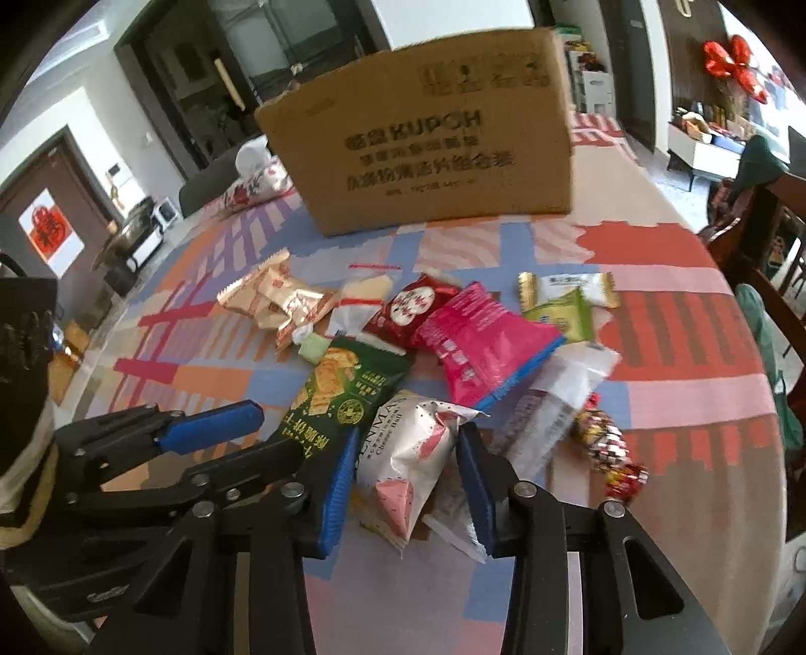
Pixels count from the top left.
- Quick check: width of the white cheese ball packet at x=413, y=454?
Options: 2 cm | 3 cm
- 3 cm
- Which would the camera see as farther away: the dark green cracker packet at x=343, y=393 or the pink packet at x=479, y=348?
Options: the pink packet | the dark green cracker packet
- the dark green cracker packet
